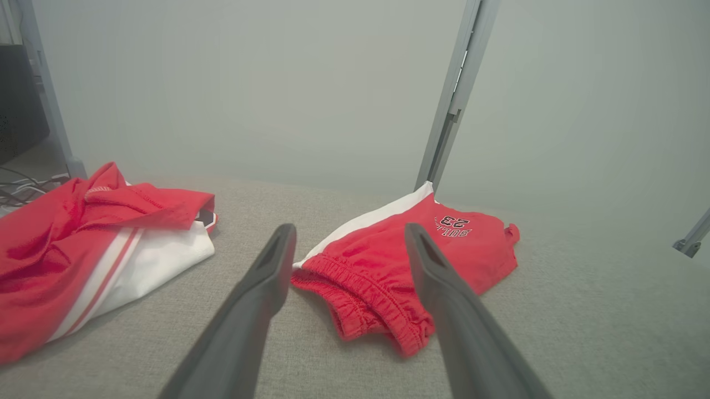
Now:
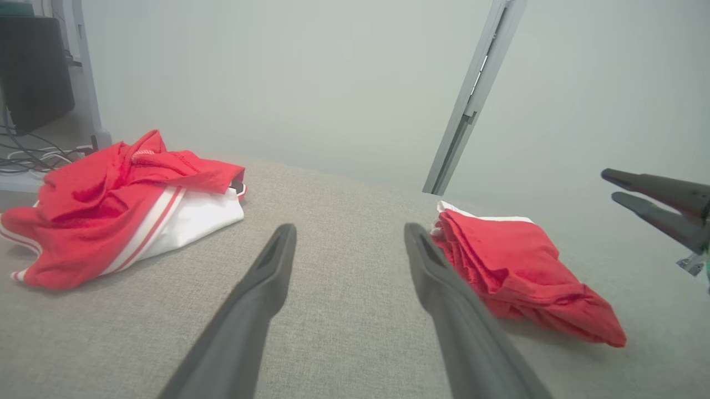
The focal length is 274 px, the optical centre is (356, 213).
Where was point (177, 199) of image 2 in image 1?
[133, 243]
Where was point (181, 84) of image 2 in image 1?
[151, 105]
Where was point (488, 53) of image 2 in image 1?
[467, 48]
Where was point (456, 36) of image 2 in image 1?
[433, 34]
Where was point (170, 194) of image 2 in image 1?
[124, 237]
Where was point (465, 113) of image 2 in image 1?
[449, 111]
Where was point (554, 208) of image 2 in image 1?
[548, 201]
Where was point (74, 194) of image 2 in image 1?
[10, 251]
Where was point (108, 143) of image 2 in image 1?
[79, 173]
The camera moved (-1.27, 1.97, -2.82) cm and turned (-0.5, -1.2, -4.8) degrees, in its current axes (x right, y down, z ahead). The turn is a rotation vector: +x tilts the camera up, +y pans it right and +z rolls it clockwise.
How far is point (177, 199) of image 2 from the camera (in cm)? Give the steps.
Same point in image 1: (133, 243)
Lens distortion: too large to triangulate
Depth by eye ≈ 24.7 cm
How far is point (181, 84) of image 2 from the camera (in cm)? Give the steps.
Same point in image 1: (151, 105)
Lens distortion: too large to triangulate
Depth by eye ≈ 66.5 cm
